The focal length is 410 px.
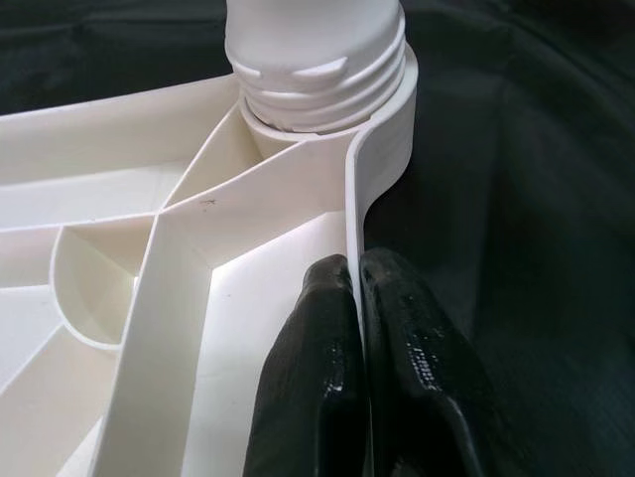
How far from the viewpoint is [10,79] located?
28.3 centimetres

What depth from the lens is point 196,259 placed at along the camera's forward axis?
0.157 meters

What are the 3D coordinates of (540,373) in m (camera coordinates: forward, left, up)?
(0.111, -0.060, -0.037)

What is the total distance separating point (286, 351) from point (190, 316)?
9.3cm

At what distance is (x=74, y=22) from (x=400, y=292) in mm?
352

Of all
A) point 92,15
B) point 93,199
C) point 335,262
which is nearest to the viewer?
point 335,262

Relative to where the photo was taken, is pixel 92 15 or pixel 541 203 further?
pixel 92 15

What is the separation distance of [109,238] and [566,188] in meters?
0.169

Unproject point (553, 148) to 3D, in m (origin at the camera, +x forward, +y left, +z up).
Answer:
(0.156, -0.090, 0.036)

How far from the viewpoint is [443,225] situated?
14.8 cm

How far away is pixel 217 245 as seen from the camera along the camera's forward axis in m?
0.159

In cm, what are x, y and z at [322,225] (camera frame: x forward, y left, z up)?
(15.6, 0.0, 0.6)

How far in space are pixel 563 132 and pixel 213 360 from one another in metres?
0.160

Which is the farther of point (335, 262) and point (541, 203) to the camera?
point (541, 203)

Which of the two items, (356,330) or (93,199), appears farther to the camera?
(93,199)

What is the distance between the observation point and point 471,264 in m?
0.136

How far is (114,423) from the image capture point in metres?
0.105

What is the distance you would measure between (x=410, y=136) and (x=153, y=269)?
104 millimetres

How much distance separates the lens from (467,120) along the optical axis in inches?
6.84

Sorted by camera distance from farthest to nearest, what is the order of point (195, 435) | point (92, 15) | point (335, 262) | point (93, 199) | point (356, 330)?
point (92, 15) → point (93, 199) → point (195, 435) → point (335, 262) → point (356, 330)

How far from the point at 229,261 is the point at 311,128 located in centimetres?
6.7

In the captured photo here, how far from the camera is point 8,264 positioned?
16.9 centimetres

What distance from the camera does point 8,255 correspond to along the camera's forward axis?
0.541 ft
